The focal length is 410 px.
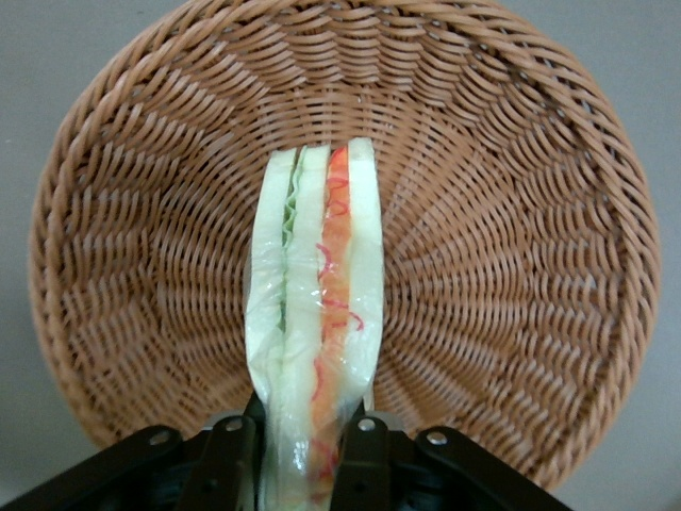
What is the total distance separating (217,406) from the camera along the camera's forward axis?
0.253 meters

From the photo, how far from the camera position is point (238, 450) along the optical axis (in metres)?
0.105

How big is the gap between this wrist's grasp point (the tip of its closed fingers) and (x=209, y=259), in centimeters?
10.7

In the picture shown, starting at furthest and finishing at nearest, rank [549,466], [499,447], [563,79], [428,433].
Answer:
[499,447], [549,466], [563,79], [428,433]

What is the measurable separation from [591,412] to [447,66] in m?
0.178

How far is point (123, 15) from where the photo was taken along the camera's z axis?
214 millimetres

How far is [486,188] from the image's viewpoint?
0.218 metres

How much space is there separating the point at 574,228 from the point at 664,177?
81 mm

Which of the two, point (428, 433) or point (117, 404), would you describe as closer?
point (428, 433)

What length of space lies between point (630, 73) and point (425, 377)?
20.1cm

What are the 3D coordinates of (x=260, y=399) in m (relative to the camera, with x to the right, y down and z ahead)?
(-0.027, 0.045, 0.133)

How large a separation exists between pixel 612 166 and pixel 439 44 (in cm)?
8.9

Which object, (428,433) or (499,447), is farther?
(499,447)

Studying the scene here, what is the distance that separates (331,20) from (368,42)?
0.064 ft

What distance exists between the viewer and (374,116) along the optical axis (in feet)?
0.698

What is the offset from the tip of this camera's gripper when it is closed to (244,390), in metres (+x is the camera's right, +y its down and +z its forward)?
(-0.048, 0.026, 0.085)

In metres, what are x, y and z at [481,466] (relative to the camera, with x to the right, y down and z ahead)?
(0.033, 0.049, 0.098)

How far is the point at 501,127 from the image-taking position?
0.197m

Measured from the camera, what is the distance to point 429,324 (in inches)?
9.34

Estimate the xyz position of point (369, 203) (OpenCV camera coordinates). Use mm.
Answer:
(10, -21, 153)

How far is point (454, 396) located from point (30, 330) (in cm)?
26.6

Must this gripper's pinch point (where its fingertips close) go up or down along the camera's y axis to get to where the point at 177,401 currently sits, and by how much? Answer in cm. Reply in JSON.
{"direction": "down", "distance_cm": 3.0}

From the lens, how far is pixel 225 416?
0.402 feet

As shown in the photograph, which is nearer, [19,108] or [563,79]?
[563,79]

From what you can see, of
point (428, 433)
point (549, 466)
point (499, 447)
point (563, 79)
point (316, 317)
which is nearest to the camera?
point (428, 433)

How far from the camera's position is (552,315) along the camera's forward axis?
224 mm

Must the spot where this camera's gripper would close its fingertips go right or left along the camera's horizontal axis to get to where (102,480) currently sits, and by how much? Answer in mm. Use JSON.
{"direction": "left", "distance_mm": 43}
